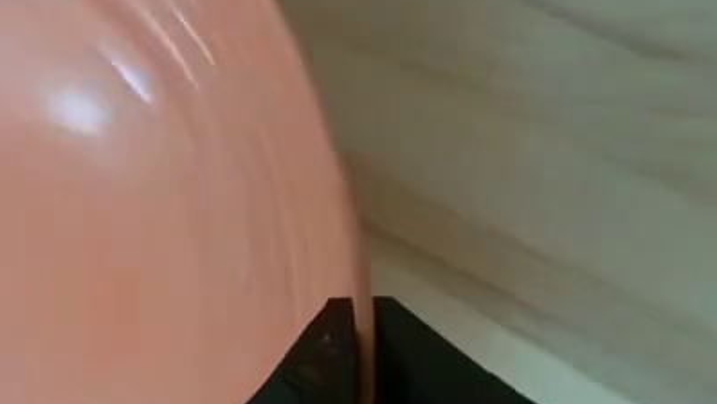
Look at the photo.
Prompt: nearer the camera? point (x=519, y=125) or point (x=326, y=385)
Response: point (x=326, y=385)

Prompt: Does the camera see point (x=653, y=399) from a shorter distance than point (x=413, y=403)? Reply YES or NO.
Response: NO

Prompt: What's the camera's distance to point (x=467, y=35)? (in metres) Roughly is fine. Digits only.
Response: 0.14

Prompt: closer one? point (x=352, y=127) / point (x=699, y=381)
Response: point (x=699, y=381)

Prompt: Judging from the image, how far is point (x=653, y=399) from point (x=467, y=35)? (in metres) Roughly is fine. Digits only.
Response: 0.09

